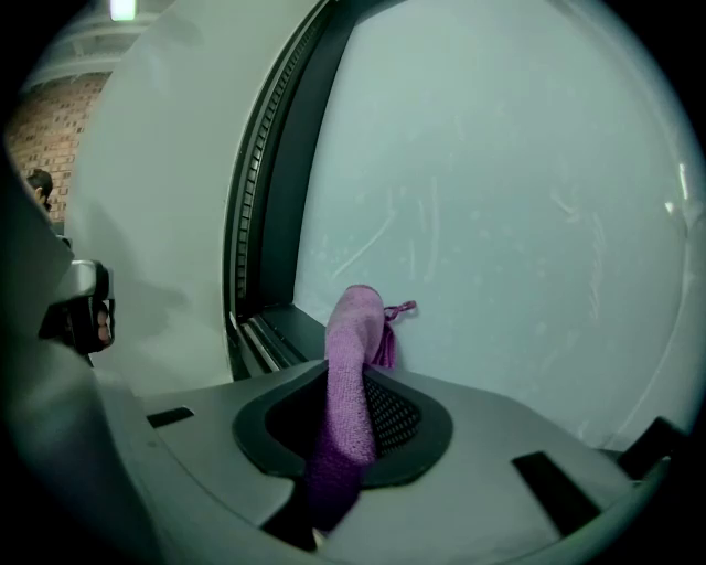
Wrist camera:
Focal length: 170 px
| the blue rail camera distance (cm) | can't see any blue rail |
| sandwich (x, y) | no sandwich in view |
